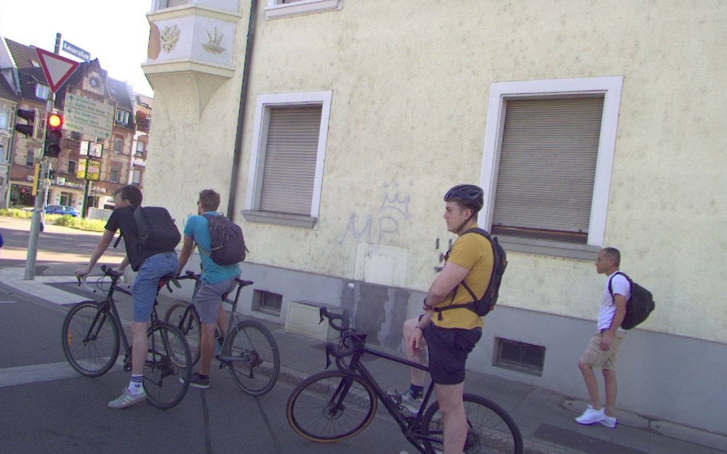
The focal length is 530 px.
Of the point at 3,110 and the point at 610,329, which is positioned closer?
the point at 610,329

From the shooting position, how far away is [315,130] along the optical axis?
8.45m

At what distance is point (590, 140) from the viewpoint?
6473 millimetres

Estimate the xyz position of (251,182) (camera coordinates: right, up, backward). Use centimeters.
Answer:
(-191, 73, -886)

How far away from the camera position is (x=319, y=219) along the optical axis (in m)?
8.09

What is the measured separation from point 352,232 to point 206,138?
354cm

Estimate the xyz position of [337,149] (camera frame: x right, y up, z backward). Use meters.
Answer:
(-0.40, 1.14, -8.06)

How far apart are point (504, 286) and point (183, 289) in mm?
2978

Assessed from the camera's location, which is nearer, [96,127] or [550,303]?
[550,303]

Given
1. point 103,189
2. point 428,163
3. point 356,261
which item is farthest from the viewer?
point 103,189

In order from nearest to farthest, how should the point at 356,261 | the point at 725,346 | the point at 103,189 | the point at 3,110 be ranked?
1. the point at 725,346
2. the point at 356,261
3. the point at 3,110
4. the point at 103,189

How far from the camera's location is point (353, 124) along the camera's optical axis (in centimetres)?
794

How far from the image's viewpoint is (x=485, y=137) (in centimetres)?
691

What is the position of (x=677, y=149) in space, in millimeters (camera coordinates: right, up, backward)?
(3424, 808, -5876)

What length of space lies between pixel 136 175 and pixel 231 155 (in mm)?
63873

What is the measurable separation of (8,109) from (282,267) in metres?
58.2

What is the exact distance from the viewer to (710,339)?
18.3 feet

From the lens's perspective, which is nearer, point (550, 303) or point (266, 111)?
point (550, 303)

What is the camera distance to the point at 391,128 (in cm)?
762

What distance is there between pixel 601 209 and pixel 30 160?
63.5 m

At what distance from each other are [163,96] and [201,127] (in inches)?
44.6

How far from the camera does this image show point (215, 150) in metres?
9.35

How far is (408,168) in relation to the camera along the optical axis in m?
7.45
